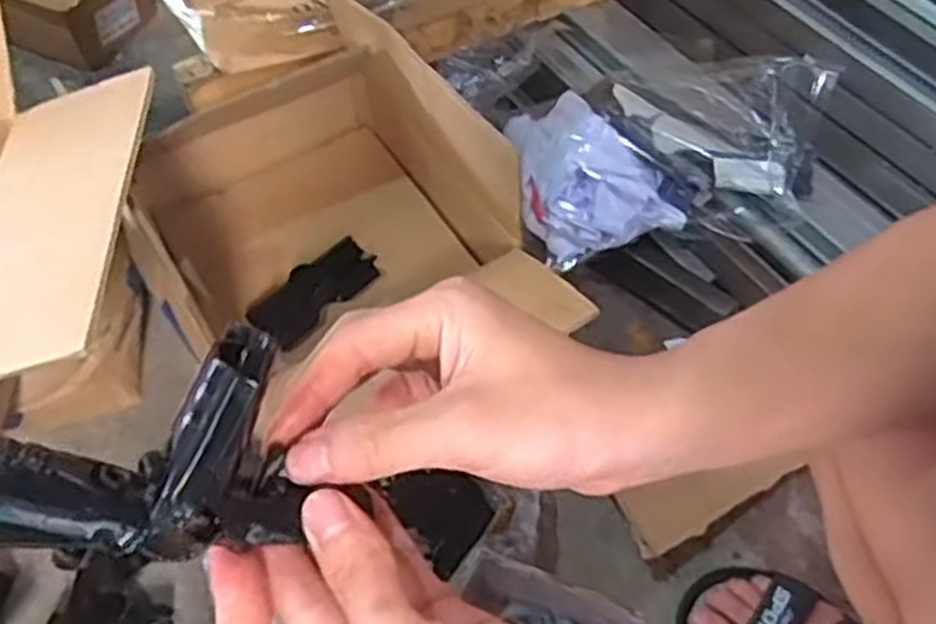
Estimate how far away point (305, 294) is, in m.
0.865
